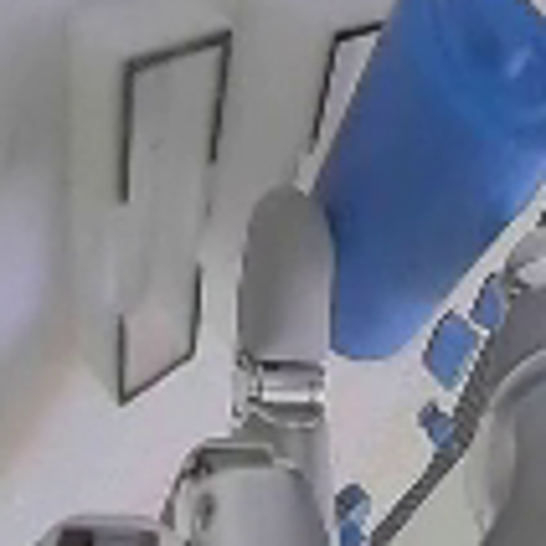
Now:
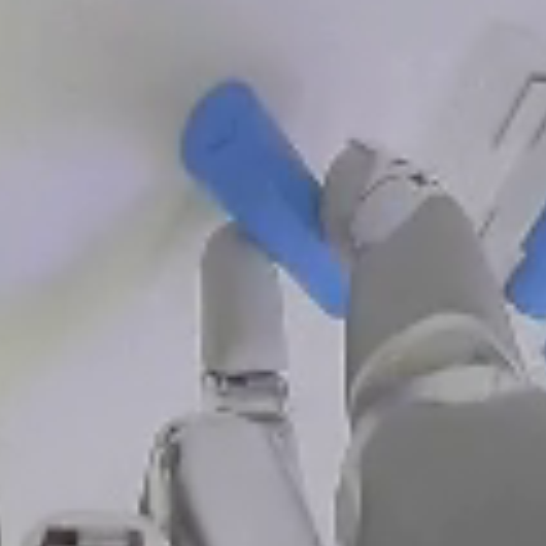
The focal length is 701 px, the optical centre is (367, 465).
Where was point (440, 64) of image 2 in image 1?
[3, 112]
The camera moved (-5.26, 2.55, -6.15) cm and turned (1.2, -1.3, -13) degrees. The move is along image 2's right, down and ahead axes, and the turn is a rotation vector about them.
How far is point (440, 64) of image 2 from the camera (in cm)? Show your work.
Match in image 1: (3, 112)
Lens distortion: too large to triangulate
Estimated depth ≈ 14.4 cm
